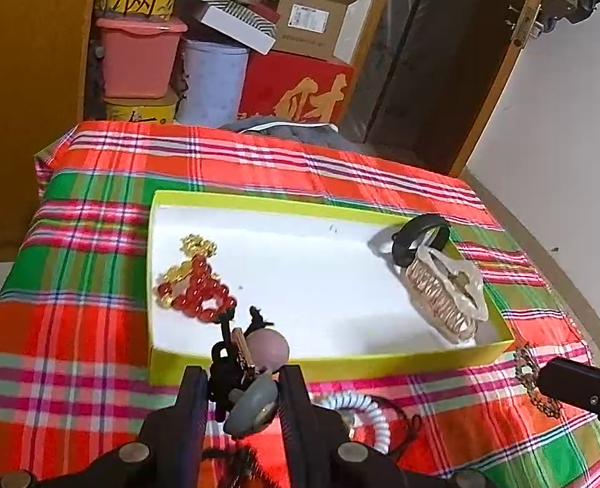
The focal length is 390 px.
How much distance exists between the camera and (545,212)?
5.554ft

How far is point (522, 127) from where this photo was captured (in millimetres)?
1756

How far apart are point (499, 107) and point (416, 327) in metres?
2.017

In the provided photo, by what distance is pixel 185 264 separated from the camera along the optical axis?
9.87 inches

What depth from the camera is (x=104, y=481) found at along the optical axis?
0.196 feet

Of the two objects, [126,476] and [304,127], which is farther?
[304,127]

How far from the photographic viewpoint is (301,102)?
127.3 centimetres

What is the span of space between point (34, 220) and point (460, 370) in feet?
1.199

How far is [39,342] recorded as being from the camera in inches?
7.42

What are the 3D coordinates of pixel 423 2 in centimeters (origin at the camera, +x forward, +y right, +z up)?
(161.9, 64.5, 118.9)

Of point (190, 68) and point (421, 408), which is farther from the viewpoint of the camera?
point (190, 68)

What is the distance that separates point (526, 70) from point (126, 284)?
7.063 ft

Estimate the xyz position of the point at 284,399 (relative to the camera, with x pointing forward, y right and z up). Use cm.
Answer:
(10.0, -0.3, -4.2)

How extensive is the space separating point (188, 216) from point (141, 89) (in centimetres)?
75.6

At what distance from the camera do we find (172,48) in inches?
33.84

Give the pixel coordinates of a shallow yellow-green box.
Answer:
[314, 363]

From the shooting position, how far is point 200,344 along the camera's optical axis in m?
0.228

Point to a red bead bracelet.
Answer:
[196,291]

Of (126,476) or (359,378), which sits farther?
(359,378)
